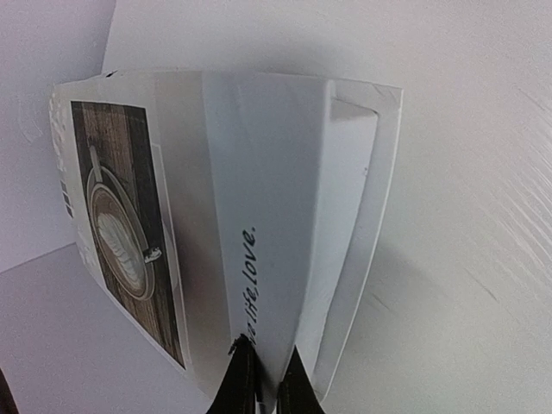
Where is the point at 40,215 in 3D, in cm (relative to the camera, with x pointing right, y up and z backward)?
(-24.2, -1.4, -24.9)

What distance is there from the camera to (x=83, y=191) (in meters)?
0.155

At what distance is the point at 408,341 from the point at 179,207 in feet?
0.356

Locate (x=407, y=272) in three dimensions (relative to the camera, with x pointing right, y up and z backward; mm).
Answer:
(53, -27, -101)

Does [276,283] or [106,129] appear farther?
[106,129]

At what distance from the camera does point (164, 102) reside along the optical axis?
8.6cm

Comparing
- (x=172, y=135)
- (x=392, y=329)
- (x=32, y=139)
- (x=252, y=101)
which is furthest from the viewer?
(x=32, y=139)

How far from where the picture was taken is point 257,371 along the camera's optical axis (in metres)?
0.083

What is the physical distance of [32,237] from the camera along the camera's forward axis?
253 mm

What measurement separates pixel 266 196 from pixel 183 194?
3.4cm

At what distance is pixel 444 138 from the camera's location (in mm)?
81

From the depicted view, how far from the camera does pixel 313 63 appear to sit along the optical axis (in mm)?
101

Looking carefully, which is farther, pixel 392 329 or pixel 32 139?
pixel 32 139

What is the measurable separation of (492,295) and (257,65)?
13.1 cm

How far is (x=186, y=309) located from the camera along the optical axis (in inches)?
4.38

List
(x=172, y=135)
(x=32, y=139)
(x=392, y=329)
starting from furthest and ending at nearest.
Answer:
(x=32, y=139) → (x=392, y=329) → (x=172, y=135)

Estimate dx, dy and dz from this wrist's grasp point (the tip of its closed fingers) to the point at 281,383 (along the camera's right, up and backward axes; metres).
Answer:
(0.004, 0.005, 0.025)

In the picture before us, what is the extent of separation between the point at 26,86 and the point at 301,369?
0.261 meters

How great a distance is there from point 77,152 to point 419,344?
203mm

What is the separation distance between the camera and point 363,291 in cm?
11.5

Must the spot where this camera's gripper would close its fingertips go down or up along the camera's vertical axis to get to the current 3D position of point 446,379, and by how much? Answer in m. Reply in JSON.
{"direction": "down", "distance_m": 0.028}

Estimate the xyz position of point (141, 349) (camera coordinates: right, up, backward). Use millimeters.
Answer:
(-133, -154, -261)

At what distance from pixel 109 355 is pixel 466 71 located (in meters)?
0.343

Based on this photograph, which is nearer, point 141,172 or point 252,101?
point 252,101

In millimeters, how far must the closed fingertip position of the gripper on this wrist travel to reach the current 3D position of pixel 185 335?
48

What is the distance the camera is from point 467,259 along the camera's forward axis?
3.38 inches

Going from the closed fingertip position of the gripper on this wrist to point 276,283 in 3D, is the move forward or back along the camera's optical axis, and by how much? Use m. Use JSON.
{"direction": "back", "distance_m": 0.018}
